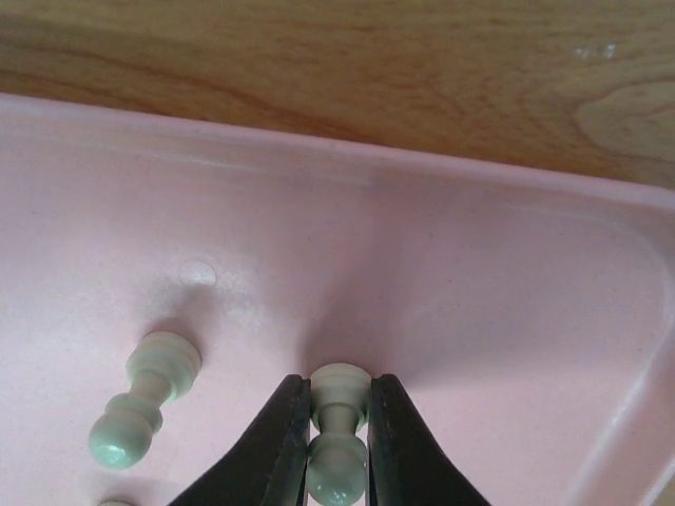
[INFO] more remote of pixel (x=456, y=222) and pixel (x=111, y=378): pixel (x=111, y=378)
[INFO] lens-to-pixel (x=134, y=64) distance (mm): 74
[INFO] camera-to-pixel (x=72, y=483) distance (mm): 121
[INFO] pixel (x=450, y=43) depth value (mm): 70
